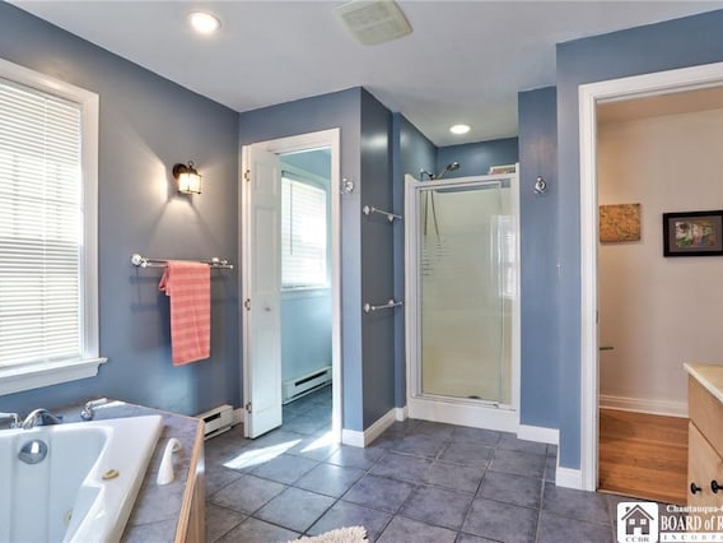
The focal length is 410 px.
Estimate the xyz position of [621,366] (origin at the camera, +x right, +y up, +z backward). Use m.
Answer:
(2.24, -0.81, -3.42)

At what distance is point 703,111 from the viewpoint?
314 cm

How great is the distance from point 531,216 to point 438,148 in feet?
5.65

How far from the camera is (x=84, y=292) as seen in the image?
2.17 metres

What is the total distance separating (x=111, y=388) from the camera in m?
2.30

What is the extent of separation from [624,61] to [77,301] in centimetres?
312

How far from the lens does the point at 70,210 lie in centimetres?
213

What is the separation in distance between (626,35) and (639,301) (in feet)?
7.13

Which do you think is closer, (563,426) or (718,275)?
(563,426)

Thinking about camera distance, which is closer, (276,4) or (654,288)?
(276,4)

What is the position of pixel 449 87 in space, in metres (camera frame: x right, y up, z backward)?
(0.62, 1.29, -2.82)

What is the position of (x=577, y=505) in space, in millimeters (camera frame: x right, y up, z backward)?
(1088, -1176, -2016)

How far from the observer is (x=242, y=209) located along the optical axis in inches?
123

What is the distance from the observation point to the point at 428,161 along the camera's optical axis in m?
4.02

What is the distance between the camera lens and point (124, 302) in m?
2.36

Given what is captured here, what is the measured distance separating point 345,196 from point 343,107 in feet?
2.04

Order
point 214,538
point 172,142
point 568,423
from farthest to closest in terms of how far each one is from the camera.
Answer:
point 172,142, point 568,423, point 214,538

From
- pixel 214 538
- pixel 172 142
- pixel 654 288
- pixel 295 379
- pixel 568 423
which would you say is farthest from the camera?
pixel 295 379

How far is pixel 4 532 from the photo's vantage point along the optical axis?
1459 millimetres

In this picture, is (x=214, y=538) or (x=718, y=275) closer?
(x=214, y=538)

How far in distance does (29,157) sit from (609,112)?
386 cm

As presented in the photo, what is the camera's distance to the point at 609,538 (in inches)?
69.1

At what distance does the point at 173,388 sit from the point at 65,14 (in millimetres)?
2104
